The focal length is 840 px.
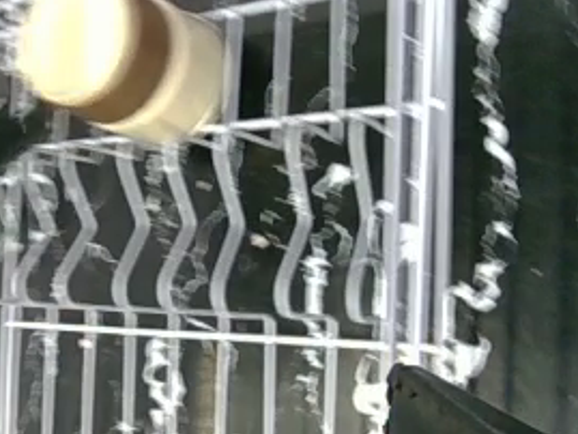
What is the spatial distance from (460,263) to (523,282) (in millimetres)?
29

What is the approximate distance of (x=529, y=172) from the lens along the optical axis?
1.282 ft

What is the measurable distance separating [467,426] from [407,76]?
32.5 centimetres

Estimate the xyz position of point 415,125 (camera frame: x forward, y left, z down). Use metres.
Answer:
(0.418, -0.058, -0.043)

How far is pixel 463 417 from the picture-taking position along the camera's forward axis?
0.116m

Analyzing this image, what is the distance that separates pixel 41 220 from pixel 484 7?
0.965 feet

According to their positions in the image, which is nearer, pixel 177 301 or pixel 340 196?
pixel 340 196

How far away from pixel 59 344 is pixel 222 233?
140mm

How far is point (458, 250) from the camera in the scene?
15.79 inches

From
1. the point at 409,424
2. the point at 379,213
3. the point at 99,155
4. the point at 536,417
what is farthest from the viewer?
the point at 99,155

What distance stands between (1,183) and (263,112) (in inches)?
8.23

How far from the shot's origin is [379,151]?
1.398ft

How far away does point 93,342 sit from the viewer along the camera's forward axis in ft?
1.649

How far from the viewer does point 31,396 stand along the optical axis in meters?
0.524

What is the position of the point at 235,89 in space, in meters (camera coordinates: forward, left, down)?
(0.469, 0.030, -0.070)

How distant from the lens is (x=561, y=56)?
390mm

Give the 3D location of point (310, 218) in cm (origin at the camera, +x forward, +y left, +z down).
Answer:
(44.0, -1.0, 0.1)

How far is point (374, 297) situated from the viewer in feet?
1.373

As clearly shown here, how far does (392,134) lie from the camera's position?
42.3 cm

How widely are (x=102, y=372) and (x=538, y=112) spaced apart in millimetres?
280

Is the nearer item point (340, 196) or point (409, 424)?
point (409, 424)

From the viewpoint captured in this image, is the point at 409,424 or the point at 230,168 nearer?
the point at 409,424

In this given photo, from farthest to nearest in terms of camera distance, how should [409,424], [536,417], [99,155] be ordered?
1. [99,155]
2. [536,417]
3. [409,424]
